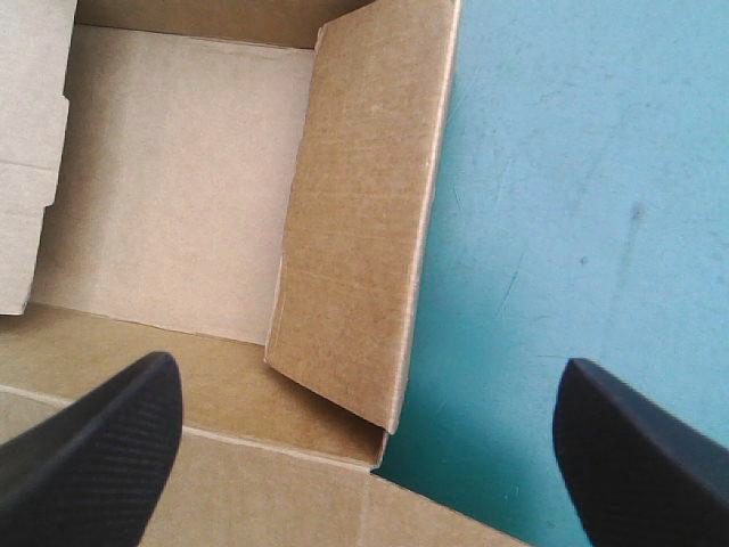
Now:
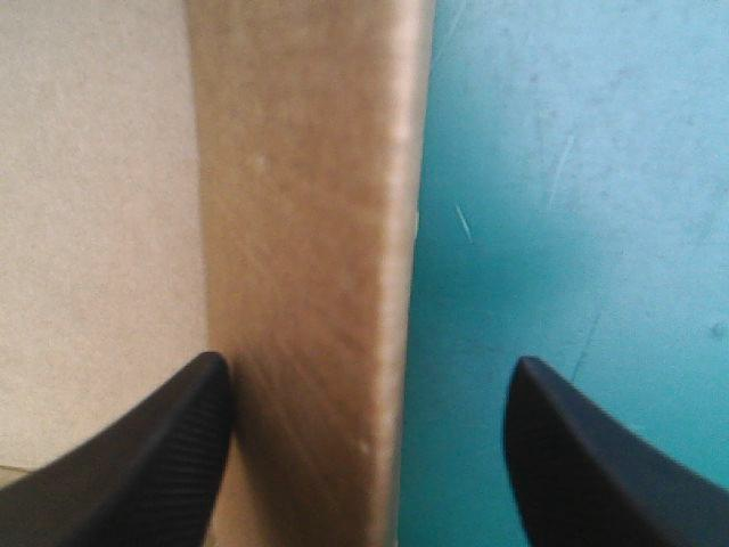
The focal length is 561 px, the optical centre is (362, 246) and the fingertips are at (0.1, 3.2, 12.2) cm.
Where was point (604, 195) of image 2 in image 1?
[526, 188]
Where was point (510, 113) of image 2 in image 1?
[483, 146]
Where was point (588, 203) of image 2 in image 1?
[518, 191]
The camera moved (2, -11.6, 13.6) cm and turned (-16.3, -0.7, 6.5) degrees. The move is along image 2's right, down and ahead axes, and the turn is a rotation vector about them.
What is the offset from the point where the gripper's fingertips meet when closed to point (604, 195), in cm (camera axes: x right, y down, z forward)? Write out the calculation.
Same point in image 1: (526, 188)
Lens distortion: small
Without the rotation = (526, 188) rotated by (16.3, 0.7, -6.5) degrees = (529, -4)
Parallax in y = -4 − 195 = -199 px
Pixels from centre = -4 − 246 = -250 px
Depth = (focal length × move down − pixels from centre × move ahead) ÷ parallax = (561 × (-11.6) − (-250) × 13.6) ÷ (-199) = (-6507.6 − (-3400)) ÷ (-199) = -3107.6 ÷ (-199) = 15.6 cm
Right of the camera = (x − centre x) × depth ÷ focal length = (604 − 362) × 15.6 ÷ 561 = 6.7 cm
Down from the camera = (y − centre y) × depth ÷ focal length = (195 − 246) × 15.6 ÷ 561 = -1.4 cm
Offset = (right, down, depth) − fingertips = (6.7, -1.4, 15.6) − (0.1, 3.2, 12.2) = (6.6, -4.6, 3.4) cm
Would the fingertips close on that exact spot? no
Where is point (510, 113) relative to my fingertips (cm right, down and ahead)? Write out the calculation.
Same point in image 1: (483, 146)
Lens distortion: small
Without the rotation = (483, 146) rotated by (16.3, 0.7, -6.5) degrees = (480, -48)
Parallax in y = -48 − 113 = -161 px
Pixels from centre = -48 − 246 = -294 px
Depth = (focal length × move down − pixels from centre × move ahead) ÷ parallax = (561 × (-11.6) − (-294) × 13.6) ÷ (-161) = (-6507.6 − (-3998.4)) ÷ (-161) = -2509.2 ÷ (-161) = 15.6 cm
Right of the camera = (x − centre x) × depth ÷ focal length = (510 − 362) × 15.6 ÷ 561 = 4.1 cm
Down from the camera = (y − centre y) × depth ÷ focal length = (113 − 246) × 15.6 ÷ 561 = -3.7 cm
Offset = (right, down, depth) − fingertips = (4.1, -3.7, 15.6) − (0.1, 3.2, 12.2) = (4.0, -6.9, 3.4) cm
Would the fingertips close on that exact spot? no
